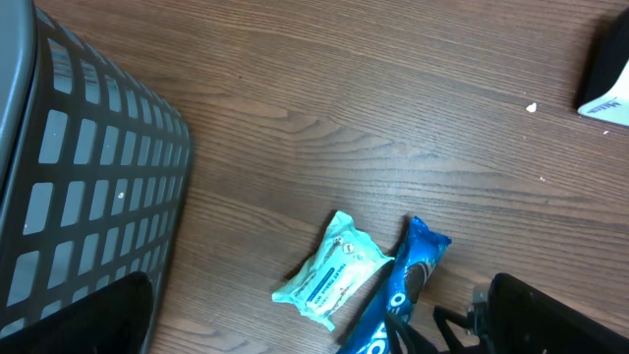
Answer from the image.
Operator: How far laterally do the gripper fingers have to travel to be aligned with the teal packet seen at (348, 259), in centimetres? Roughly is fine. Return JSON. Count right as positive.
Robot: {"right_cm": 4}
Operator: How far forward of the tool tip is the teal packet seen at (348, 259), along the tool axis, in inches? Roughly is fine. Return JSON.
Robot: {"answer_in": 8}
